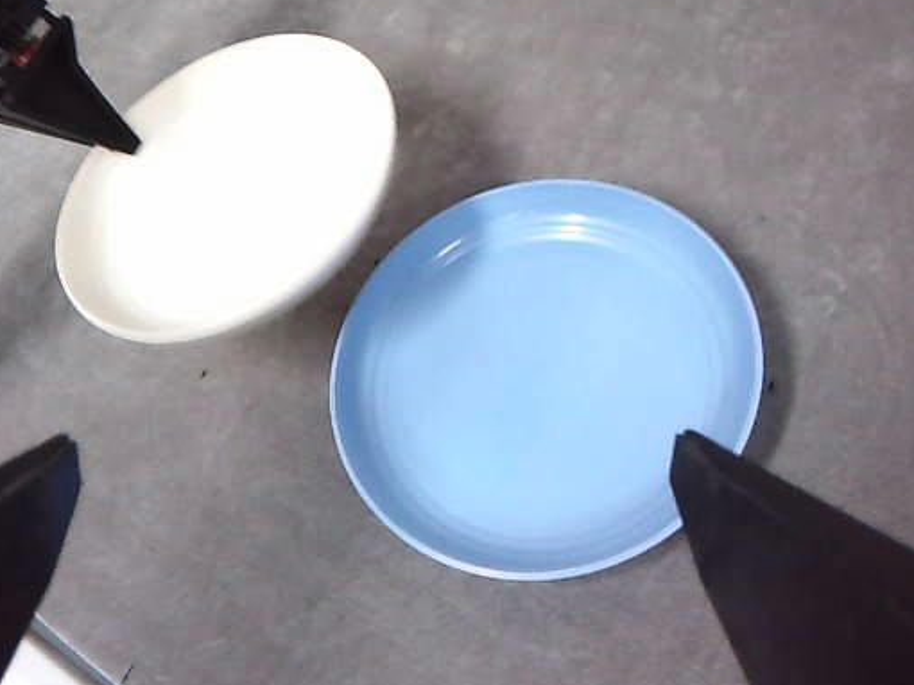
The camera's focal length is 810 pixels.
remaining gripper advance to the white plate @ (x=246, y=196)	12.6 inches.
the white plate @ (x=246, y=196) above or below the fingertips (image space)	Above.
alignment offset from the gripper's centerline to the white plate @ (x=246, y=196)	Left by 2.8 inches, down by 2.1 inches.
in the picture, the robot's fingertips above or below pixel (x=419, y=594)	Above.
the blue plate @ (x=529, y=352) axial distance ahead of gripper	9.8 inches.
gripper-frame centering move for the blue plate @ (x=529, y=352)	Right by 3.0 inches, down by 4.4 inches.
